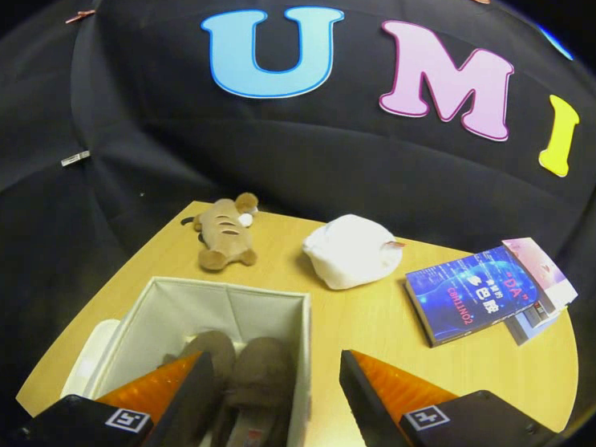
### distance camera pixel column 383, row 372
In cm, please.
roughly 10.6 centimeters

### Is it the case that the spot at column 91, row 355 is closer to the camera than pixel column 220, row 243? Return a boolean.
true

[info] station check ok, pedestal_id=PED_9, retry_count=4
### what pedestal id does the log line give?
PED_9

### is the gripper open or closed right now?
it's open, with a wide gap between the two fingers.

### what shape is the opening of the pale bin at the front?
it's roughly rectangular.

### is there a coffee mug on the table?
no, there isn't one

